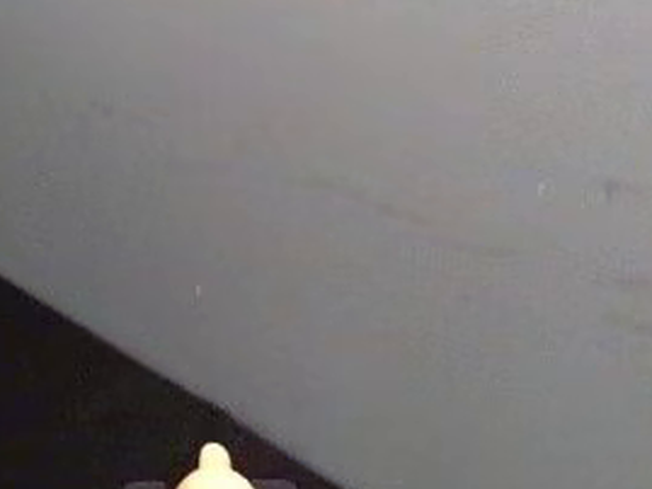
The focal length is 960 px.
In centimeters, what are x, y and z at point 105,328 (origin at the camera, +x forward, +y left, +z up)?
(74.4, 17.5, -6.7)

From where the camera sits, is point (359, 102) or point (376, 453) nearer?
point (359, 102)

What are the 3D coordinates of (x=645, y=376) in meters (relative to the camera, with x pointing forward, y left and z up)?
(0.458, -0.140, -0.059)

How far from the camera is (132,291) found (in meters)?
0.713

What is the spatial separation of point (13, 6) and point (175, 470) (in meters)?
0.417

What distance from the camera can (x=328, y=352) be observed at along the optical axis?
587 mm

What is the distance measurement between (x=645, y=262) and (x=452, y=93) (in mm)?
124

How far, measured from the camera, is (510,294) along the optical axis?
497 millimetres

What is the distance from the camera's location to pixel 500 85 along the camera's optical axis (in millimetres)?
479

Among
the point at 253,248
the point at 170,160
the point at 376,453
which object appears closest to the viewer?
the point at 376,453

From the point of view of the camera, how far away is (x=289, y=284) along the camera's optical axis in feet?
1.965

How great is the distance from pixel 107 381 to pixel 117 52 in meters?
0.238

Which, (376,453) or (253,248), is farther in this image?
(253,248)

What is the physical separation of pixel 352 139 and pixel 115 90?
226 mm

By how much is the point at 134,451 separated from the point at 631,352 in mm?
297

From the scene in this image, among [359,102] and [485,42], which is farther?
[359,102]

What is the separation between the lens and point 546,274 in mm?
482

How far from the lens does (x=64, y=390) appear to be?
653 mm

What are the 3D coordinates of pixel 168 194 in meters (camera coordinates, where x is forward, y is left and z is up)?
(0.665, 0.111, 0.035)

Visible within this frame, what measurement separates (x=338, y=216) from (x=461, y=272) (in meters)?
0.086

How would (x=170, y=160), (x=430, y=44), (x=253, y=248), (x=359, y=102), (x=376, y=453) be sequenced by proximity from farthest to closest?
(x=170, y=160) > (x=253, y=248) > (x=376, y=453) > (x=359, y=102) > (x=430, y=44)

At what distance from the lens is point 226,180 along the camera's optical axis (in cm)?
62.1

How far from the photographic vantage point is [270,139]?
589mm
